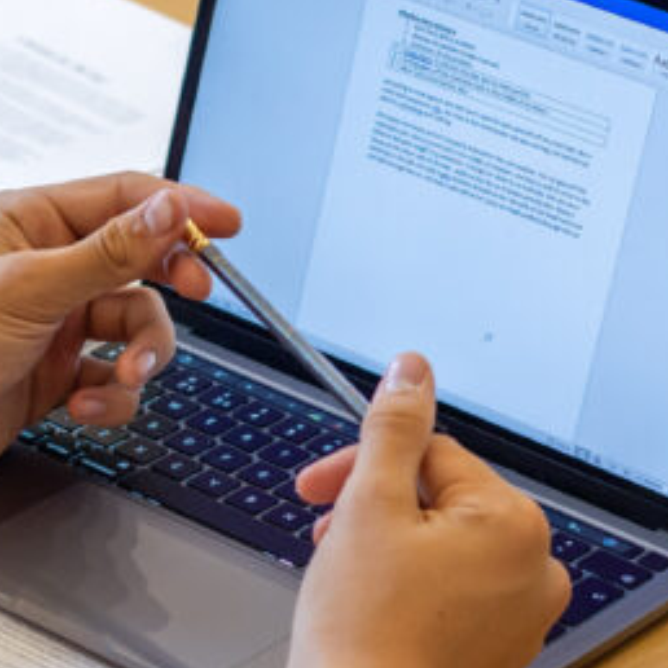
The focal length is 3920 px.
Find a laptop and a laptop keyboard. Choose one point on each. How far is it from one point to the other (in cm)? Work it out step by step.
Laptop: pixel (446, 242), depth ≈ 146.6 cm
Laptop keyboard: pixel (257, 464), depth ≈ 147.0 cm
Offset across the image ≈ 10.9 cm
Depth offset = 147.0 - 146.6 = 0.4 cm
Total distance = sqrt(offset across the image^2 + depth offset^2) = sqrt(10.9^2 + 0.4^2) = 10.9 cm
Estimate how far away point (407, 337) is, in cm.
147.8
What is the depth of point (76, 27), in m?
1.812
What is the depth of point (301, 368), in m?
1.508
